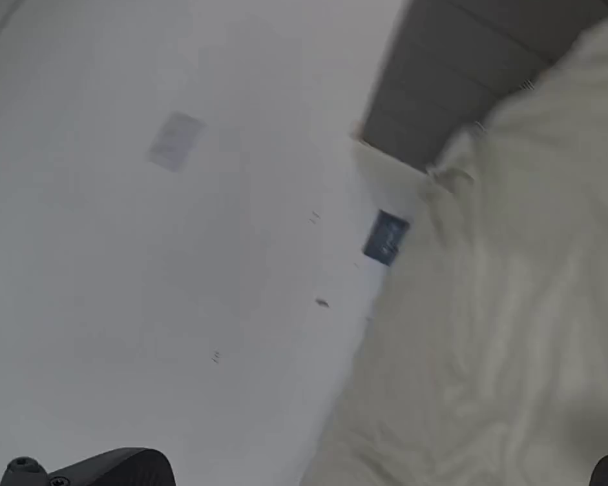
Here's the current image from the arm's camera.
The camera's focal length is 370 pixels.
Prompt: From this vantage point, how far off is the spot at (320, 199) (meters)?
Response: 1.334

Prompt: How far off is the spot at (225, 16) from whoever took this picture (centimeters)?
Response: 140.5

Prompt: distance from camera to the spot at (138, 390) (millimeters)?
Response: 1274

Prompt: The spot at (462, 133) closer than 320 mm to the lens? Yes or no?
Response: No.

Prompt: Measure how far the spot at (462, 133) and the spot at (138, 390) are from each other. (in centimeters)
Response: 137.7

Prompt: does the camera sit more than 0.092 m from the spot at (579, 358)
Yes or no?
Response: Yes.

